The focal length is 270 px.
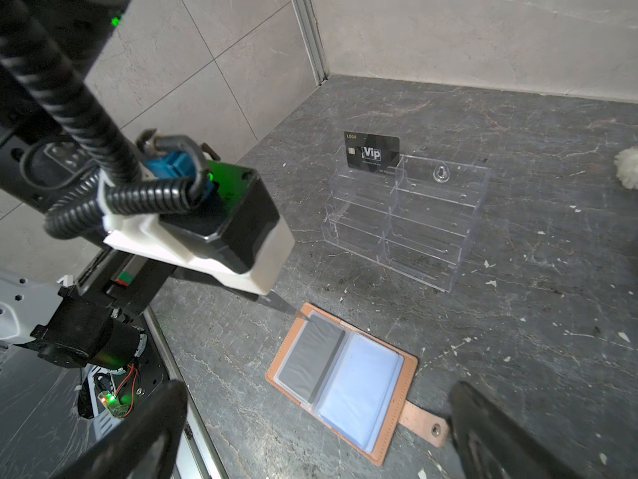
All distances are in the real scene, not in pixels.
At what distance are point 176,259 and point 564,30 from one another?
0.615m

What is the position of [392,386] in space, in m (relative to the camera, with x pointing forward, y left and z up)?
(0.288, -0.078, -0.148)

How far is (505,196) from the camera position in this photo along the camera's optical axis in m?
0.375

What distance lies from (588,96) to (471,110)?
0.163 m

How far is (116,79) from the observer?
544mm

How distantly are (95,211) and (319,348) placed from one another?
28.8cm

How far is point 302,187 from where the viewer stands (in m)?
0.538

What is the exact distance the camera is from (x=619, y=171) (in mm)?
315

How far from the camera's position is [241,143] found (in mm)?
766

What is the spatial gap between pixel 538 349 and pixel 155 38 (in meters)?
0.804

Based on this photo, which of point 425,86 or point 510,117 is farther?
point 425,86

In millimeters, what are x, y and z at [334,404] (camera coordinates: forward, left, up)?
(295, -17, -170)

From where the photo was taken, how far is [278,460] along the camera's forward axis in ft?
0.956

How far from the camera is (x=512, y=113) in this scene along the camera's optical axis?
0.455m

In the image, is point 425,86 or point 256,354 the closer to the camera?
point 256,354

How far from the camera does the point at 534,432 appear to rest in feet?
0.783

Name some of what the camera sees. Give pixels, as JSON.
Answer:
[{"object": "clear acrylic tiered rack", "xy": [404, 224]}]

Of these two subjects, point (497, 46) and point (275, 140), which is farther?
point (275, 140)
